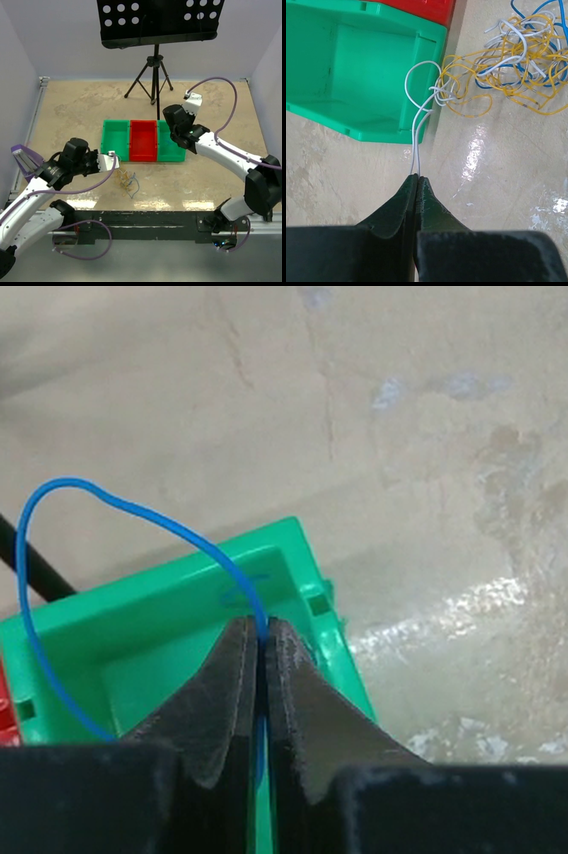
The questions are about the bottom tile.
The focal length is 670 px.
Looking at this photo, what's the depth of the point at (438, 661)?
0.310 metres.
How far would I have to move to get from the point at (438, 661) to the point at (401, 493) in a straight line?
0.083 metres.
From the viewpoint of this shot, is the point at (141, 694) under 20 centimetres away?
Nope.
